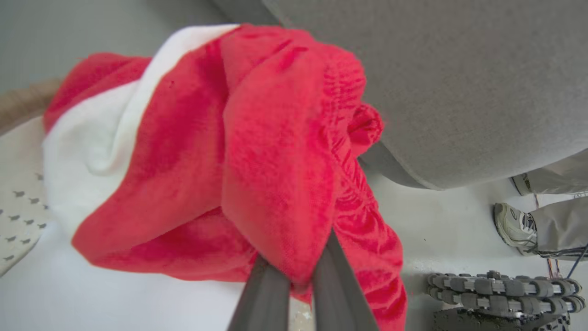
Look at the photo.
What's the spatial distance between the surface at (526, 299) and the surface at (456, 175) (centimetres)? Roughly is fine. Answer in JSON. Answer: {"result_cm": 21}
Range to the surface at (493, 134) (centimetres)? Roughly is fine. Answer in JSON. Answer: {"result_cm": 21}
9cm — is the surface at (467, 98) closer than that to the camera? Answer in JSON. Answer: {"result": false}
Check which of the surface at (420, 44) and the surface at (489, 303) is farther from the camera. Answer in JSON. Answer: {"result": "surface at (489, 303)"}
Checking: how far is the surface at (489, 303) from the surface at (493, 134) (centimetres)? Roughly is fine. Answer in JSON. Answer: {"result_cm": 28}
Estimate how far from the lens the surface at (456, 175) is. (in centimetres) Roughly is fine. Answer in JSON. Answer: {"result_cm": 26}
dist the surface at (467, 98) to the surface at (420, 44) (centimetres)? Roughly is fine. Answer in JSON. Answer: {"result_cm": 7}
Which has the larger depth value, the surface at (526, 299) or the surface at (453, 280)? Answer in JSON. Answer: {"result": "surface at (453, 280)"}
